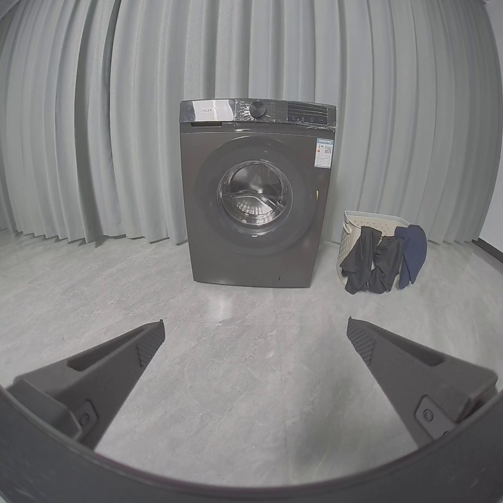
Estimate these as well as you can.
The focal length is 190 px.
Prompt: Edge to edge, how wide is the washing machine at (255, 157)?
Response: 0.588 m

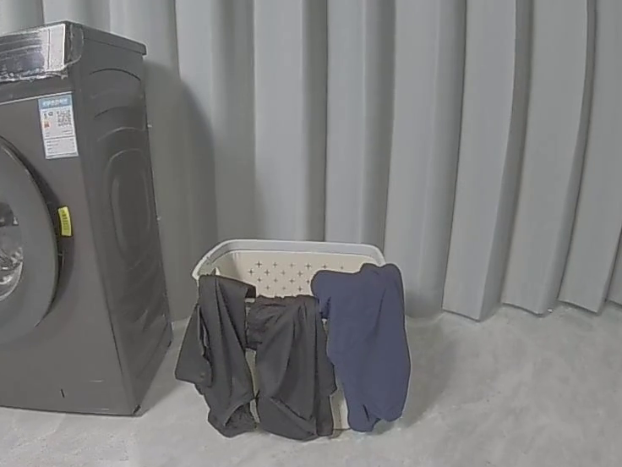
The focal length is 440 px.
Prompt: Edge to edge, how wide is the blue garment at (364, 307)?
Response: 0.152 m

